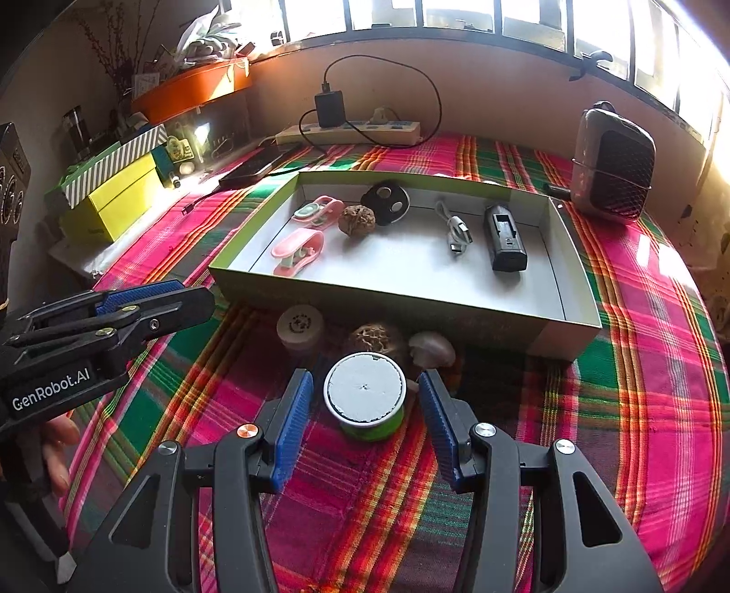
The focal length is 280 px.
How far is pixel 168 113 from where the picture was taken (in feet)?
1.104

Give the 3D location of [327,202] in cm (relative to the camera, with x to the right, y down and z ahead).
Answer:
(-3.1, -9.1, 23.5)

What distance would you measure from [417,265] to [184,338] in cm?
17.8

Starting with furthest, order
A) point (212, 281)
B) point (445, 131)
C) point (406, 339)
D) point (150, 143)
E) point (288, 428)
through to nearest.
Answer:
point (445, 131) → point (150, 143) → point (212, 281) → point (406, 339) → point (288, 428)

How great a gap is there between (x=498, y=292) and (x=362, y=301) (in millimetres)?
97

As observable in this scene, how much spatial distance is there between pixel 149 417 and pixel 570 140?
2.227 feet

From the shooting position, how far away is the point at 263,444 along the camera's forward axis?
0.071 metres

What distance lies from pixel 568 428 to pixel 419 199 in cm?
21.5

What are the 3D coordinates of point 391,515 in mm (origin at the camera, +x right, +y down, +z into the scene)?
(13, 92, 98)

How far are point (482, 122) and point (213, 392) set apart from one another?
1.831 feet

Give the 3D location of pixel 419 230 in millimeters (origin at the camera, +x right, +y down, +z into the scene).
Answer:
(46, -63, 224)

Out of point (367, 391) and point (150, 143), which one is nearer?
point (367, 391)

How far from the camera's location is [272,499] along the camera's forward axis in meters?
0.105

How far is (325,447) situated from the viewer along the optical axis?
12.3 centimetres

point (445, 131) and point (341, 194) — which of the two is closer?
point (341, 194)

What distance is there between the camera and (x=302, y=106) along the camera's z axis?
1.571 ft

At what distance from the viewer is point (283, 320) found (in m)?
0.152

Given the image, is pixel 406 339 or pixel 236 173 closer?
pixel 406 339

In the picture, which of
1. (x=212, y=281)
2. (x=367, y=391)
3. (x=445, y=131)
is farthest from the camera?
(x=445, y=131)

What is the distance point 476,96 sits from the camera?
0.366 m

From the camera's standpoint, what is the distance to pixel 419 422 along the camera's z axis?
0.417 feet

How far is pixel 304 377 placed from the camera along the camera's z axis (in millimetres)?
107

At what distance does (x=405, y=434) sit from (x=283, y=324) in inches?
3.41
